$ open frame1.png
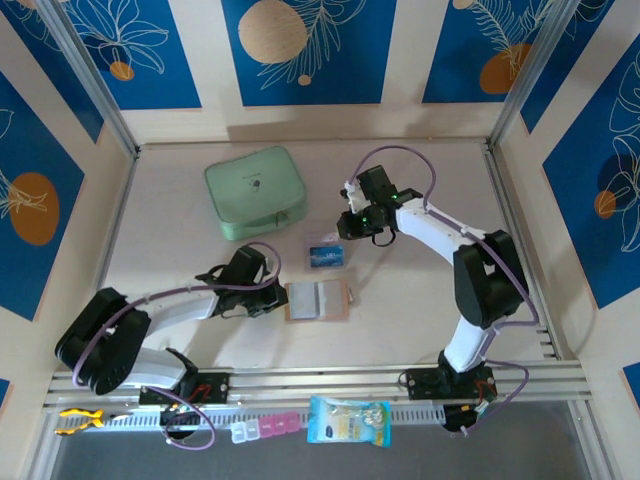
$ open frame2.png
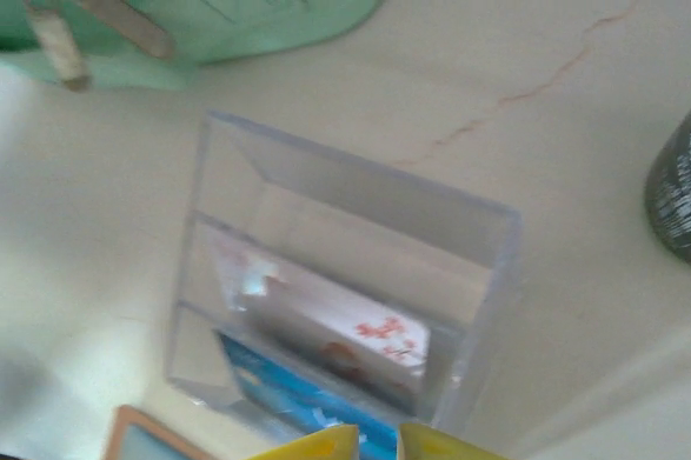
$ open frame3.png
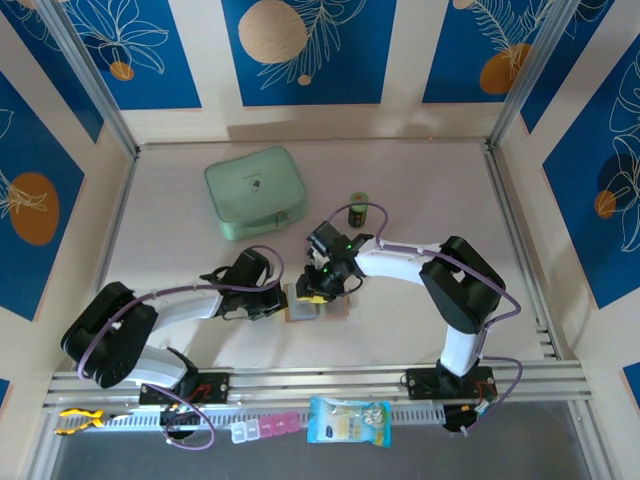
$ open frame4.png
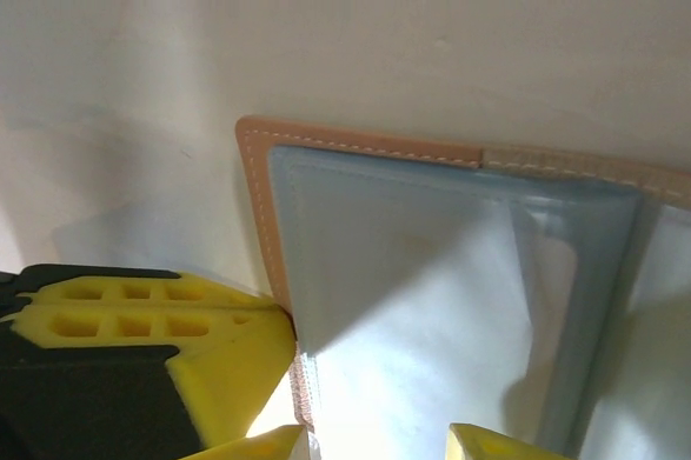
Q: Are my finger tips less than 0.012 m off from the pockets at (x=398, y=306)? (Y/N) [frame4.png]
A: N.
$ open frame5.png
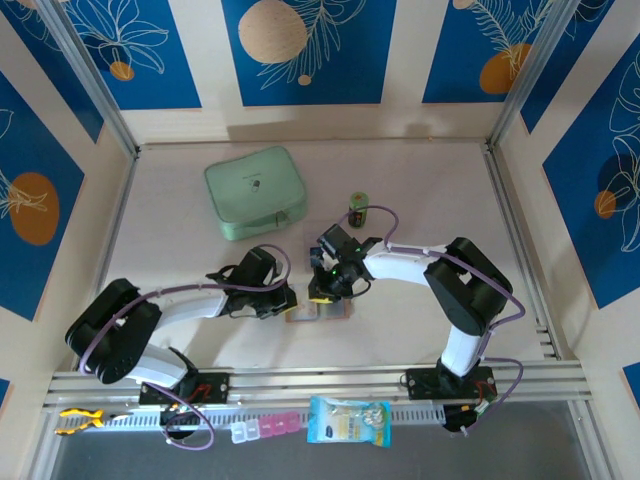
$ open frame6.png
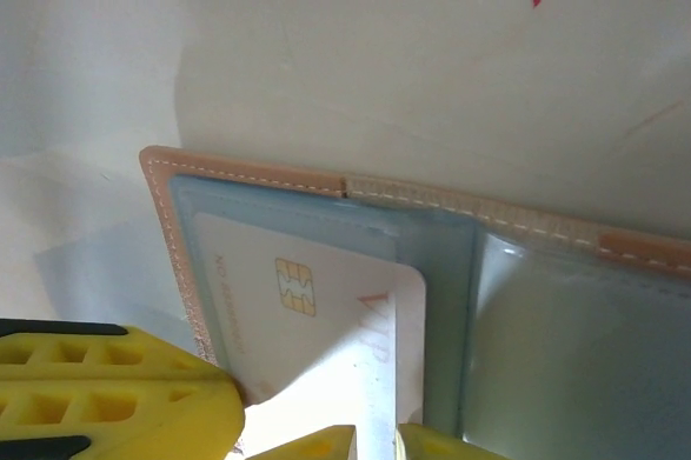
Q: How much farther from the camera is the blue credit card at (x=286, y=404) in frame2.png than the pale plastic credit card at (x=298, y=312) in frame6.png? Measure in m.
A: 0.079
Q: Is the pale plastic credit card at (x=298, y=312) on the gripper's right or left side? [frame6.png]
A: left
